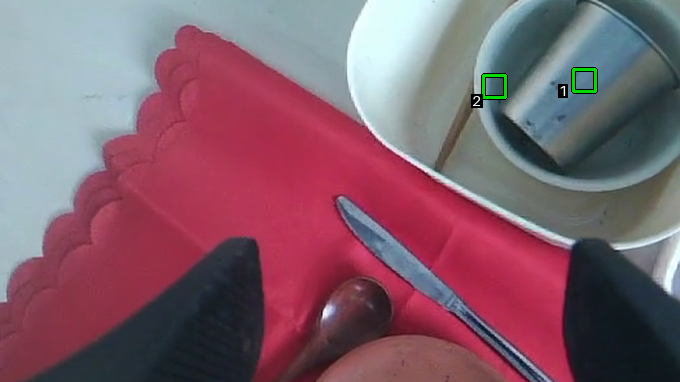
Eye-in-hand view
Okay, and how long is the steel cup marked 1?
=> The object referred to as the steel cup marked 1 is roughly 3.2 in long.
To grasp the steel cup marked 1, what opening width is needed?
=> For the steel cup marked 1, the width is 2.3 in.
